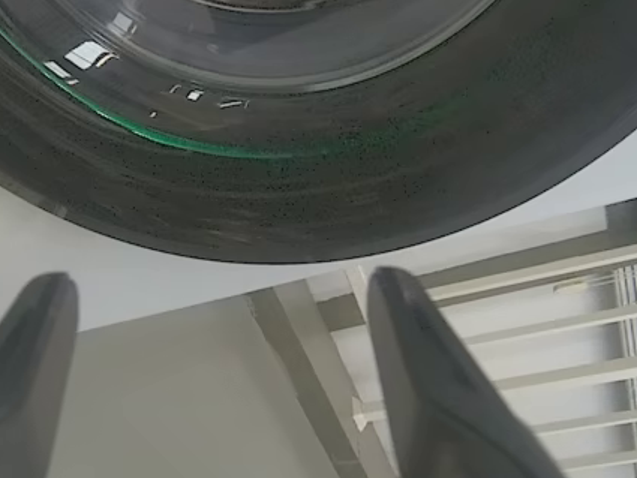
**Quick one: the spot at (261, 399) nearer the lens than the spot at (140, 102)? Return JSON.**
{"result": false}

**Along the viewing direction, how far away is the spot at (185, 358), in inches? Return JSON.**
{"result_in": 47.2}

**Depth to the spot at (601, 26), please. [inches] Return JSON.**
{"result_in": 14.0}

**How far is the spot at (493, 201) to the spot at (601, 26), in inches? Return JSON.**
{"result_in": 4.1}

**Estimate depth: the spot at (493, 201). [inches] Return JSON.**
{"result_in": 16.2}

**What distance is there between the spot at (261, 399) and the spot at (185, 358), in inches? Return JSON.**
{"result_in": 12.7}

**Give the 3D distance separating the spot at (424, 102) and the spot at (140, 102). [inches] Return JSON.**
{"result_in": 5.9}

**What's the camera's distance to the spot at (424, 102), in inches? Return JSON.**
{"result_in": 15.2}

